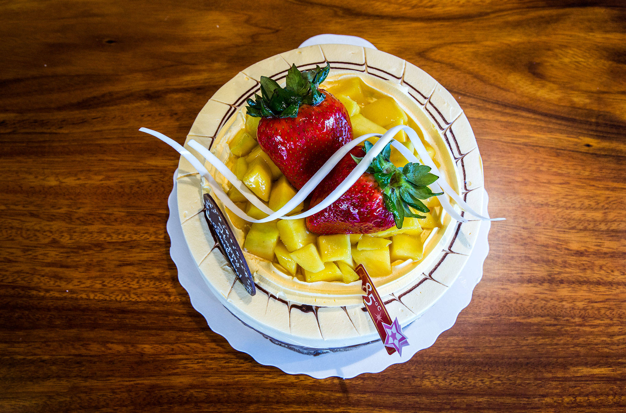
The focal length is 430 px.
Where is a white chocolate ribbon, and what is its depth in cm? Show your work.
Position in the image: (319, 175)
Edges: (141, 130), (499, 218)
Apparent size = sqrt((499 - 141)^2 + (218 - 130)^2) = 369 px
Physical size ≈ 17.3 cm
Distance = focal length * physical size / apparent size = 430 * 17.3 / 369 = 20.2 cm
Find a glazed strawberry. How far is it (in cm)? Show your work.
Position in the image: (371, 194)
Edges: (306, 218), (436, 176)
Apparent size = sqrt((436 - 306)^2 + (218 - 176)^2) = 137 px
Physical size ≈ 6.2 cm
Distance = focal length * physical size / apparent size = 430 * 6.2 / 137 = 19.5 cm
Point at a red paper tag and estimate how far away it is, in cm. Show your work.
Position in the image: (375, 305)
Edges: (359, 264), (392, 353)
Apparent size = sqrt((392 - 359)^2 + (353 - 264)^2) = 95 px
Physical size ≈ 4.6 cm
Distance = focal length * physical size / apparent size = 430 * 4.6 / 95 = 20.8 cm
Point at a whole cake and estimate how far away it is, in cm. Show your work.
Position in the image: (332, 232)
Edges: (307, 350), (357, 47)
Apparent size = sqrt((357 - 307)^2 + (350 - 47)^2) = 307 px
Physical size ≈ 16.6 cm
Distance = focal length * physical size / apparent size = 430 * 16.6 / 307 = 23.3 cm
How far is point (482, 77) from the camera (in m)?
0.320
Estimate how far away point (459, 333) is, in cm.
28.3
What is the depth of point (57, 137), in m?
0.304
